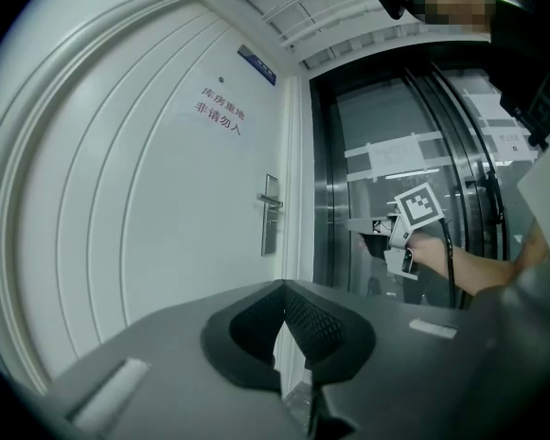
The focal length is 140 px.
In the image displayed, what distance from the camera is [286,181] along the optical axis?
0.622 meters

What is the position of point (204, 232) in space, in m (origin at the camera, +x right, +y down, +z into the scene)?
(-0.196, 0.036, 0.381)

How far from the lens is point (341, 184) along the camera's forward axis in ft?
2.767

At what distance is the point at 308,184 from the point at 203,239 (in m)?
0.596

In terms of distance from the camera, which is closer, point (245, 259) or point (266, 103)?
point (245, 259)

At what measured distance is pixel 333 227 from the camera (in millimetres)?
843

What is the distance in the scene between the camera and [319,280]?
749 millimetres

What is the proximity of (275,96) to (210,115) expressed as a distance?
46.9cm

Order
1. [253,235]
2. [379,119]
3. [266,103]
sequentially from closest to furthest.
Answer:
[253,235]
[266,103]
[379,119]

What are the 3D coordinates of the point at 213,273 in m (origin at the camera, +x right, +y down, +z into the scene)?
(-0.180, 0.159, 0.391)

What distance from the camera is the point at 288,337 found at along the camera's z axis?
0.528 m

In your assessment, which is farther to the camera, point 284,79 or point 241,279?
point 284,79

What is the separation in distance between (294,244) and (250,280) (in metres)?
0.244

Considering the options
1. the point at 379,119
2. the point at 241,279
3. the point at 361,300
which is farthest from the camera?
the point at 379,119

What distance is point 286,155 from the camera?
63.7 centimetres

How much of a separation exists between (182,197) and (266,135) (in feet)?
1.446

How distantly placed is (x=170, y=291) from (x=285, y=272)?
1.374 feet

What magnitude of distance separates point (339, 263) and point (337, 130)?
3.095 ft

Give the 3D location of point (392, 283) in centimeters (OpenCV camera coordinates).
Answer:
(62.0, 35.3, 59.5)

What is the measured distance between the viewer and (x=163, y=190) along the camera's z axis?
29.7cm

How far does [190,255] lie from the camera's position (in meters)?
0.348

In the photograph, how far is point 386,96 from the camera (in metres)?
0.642
